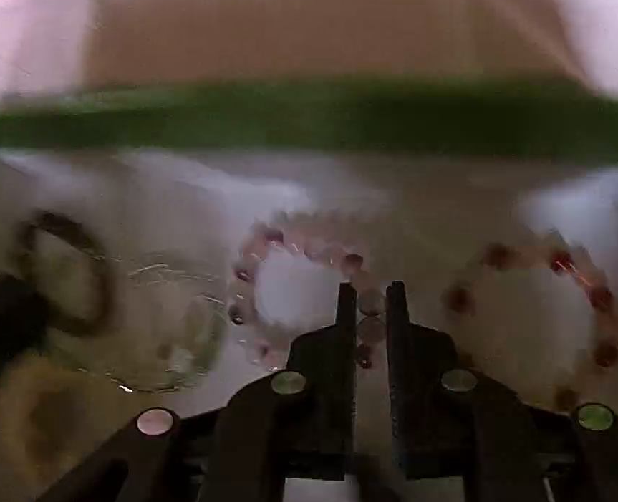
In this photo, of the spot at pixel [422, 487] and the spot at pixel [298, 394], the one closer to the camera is the spot at pixel [298, 394].
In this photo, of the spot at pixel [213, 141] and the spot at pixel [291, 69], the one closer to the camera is the spot at pixel [213, 141].
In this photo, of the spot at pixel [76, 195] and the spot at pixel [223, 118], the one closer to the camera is the spot at pixel [223, 118].
